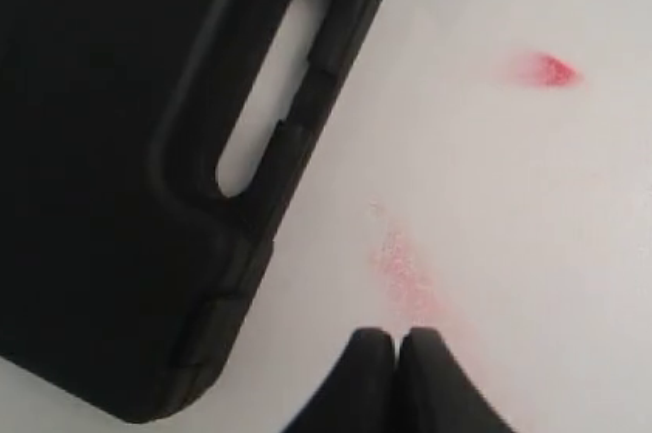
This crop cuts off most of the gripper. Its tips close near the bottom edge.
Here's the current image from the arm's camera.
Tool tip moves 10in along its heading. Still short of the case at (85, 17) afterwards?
No
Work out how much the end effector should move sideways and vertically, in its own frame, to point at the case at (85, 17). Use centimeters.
11.0cm left / 4.2cm up
